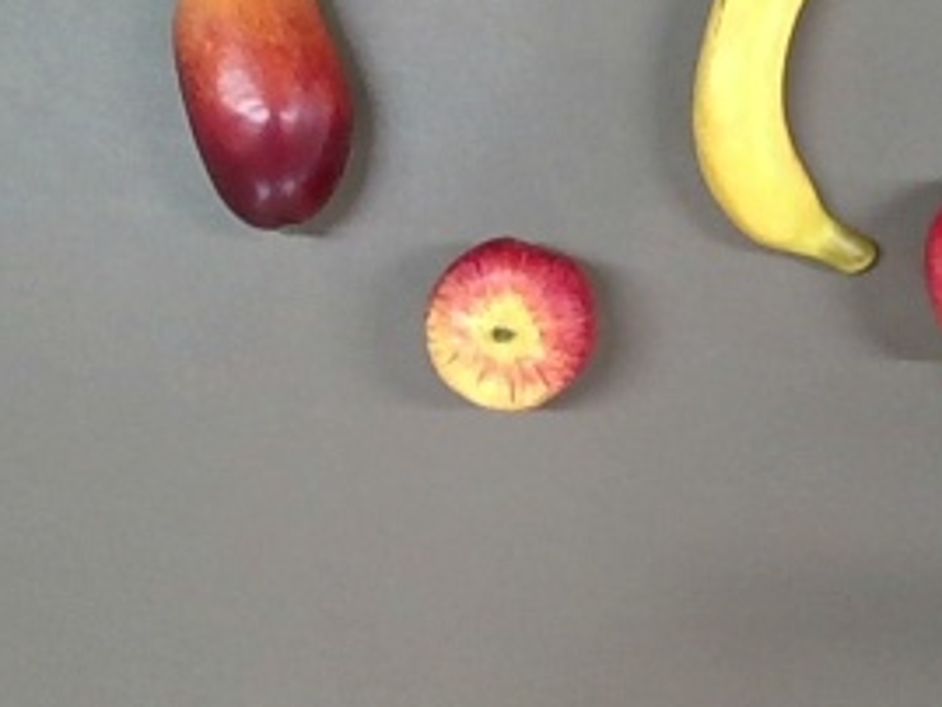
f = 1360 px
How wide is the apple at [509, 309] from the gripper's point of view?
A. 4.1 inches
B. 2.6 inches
B. 2.6 inches
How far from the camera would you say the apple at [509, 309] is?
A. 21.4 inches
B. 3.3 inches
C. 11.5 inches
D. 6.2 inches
A. 21.4 inches
